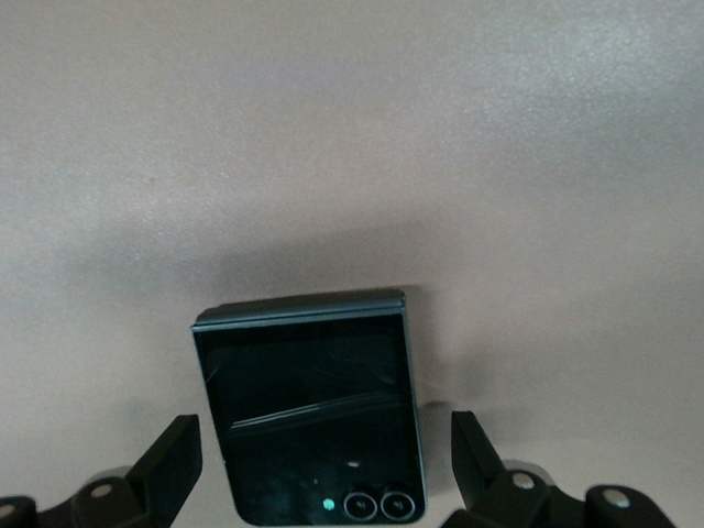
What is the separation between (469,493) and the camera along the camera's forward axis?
12.6cm

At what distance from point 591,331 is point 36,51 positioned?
8.14 inches

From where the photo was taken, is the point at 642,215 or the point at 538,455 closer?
the point at 642,215

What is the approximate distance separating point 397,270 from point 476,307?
1.16 inches

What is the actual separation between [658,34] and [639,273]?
0.228 ft

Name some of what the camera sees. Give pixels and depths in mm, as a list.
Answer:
- black folded phone (309, 408): 136 mm

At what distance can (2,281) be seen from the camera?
0.162 metres

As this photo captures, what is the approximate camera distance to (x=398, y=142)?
134 millimetres

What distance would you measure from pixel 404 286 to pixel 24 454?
6.94 inches

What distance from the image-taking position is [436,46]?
0.416 feet

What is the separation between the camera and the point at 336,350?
0.130 meters

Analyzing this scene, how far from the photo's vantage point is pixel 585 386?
0.473 ft

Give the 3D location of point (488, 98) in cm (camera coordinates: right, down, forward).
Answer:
(4.1, -5.1, 12.8)

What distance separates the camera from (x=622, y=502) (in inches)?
3.64

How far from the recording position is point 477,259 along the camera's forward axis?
0.139 m

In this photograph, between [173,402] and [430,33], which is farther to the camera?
[173,402]

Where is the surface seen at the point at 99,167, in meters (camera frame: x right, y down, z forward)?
(-0.089, -0.034, 0.148)
